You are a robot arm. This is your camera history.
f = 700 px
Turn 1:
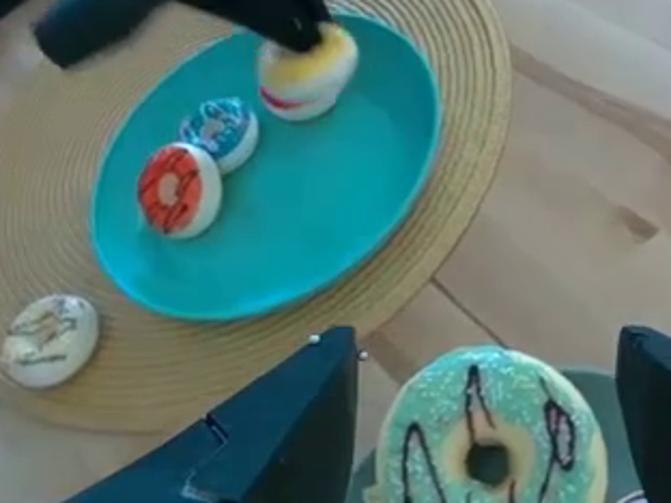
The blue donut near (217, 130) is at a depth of 40.5 cm.
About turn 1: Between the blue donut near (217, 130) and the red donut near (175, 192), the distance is 5.0 cm.
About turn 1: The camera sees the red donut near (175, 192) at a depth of 37.6 cm.
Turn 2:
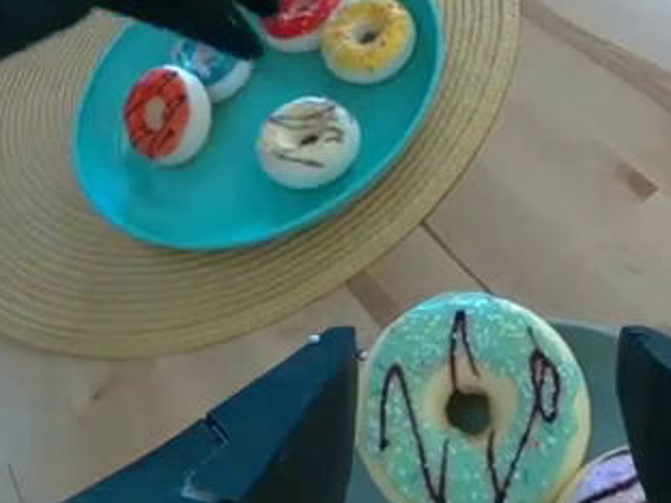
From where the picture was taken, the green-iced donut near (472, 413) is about 24.6 cm away.
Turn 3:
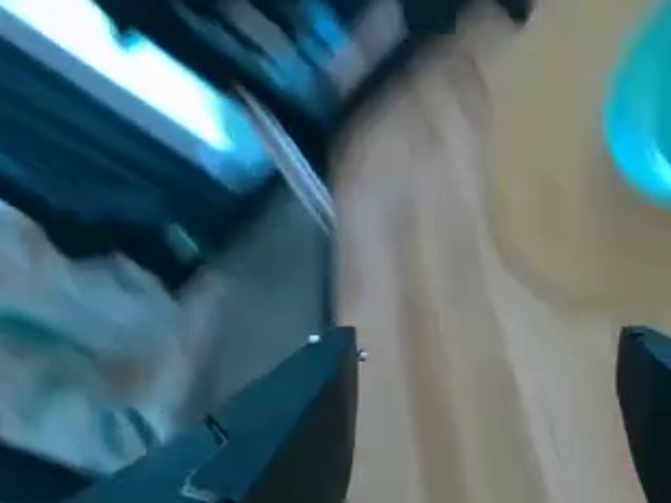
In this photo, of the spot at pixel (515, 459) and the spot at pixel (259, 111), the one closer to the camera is the spot at pixel (515, 459).
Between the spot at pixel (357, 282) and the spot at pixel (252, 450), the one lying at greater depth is the spot at pixel (357, 282).
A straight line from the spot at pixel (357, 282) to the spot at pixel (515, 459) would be 24.9 cm long.
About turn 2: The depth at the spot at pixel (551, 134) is 32.0 cm.
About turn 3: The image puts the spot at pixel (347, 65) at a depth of 74.6 cm.
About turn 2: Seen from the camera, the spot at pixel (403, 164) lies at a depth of 33.9 cm.
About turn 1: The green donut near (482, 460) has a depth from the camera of 25.1 cm.
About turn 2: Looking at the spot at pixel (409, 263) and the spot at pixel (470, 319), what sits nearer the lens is the spot at pixel (470, 319).
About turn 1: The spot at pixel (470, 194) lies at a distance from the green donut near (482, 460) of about 14.2 cm.
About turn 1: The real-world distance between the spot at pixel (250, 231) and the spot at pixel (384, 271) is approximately 8.2 cm.
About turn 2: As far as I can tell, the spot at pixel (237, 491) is 6.2 cm from the camera.
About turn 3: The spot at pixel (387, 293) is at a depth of 52.1 cm.
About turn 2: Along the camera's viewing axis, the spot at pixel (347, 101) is 36.3 cm out.
